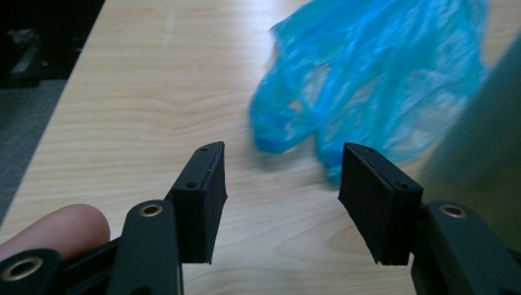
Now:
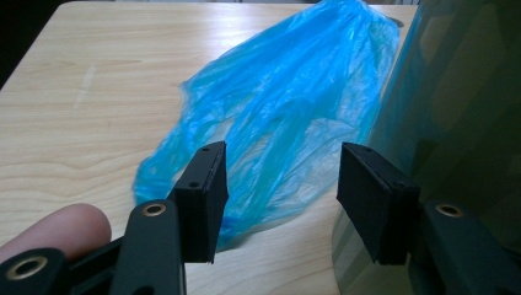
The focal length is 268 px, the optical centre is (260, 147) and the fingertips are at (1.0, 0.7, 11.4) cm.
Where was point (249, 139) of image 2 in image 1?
[349, 85]
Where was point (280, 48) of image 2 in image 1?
out of view
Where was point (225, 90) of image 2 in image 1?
[316, 36]
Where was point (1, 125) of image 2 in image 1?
[99, 63]
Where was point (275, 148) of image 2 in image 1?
[382, 94]
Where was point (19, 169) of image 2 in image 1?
[122, 102]
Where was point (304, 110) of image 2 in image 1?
[403, 59]
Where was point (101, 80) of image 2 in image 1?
[183, 25]
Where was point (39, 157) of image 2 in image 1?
[141, 93]
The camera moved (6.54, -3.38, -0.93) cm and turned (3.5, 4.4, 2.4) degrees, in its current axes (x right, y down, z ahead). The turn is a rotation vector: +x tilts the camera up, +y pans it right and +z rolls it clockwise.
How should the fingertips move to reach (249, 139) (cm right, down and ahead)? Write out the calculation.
Match in image 1: (349, 85)
Lens distortion: small
Without the rotation = (349, 85) rotated by (-3.5, -4.4, -2.4) degrees = (324, 100)
Parallax in x = 324 - 249 = 75 px
Pixels from centre = 324 - 260 = 64 px
Depth = (focal length * move right - pixels from centre * move ahead) / parallax = (268 * 6.54 - 64 * (-0.93)) / 75 = (1752.72 - (-59.52)) / 75 = 1812.24 / 75 = 24.2 cm
Right of the camera = (x - centre x) * depth / focal length = (249 - 260) * 24.2 / 268 = -1.0 cm
Down from the camera = (y - centre y) * depth / focal length = (139 - 147) * 24.2 / 268 = -0.7 cm
Offset = (right, down, depth) - fingertips = (-1.0, -0.7, 24.2) - (1.0, 0.7, 11.4) = (-2.0, -1.4, 12.8) cm
Would closing now pinch that exact spot? no
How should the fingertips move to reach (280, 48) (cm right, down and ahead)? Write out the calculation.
Match in image 1: out of view, so can't triangulate
Depth by eye ~ 34.1 cm
Right of the camera = (x - centre x) * depth / focal length = (280 - 260) * 34.1 / 268 = 2.5 cm
Down from the camera = (y - centre y) * depth / focal length = (48 - 147) * 34.1 / 268 = -12.6 cm
Offset = (right, down, depth) - fingertips = (2.5, -12.6, 34.1) - (1.0, 0.7, 11.4) = (1.5, -13.3, 22.7) cm
Would closing now pinch that exact spot? no
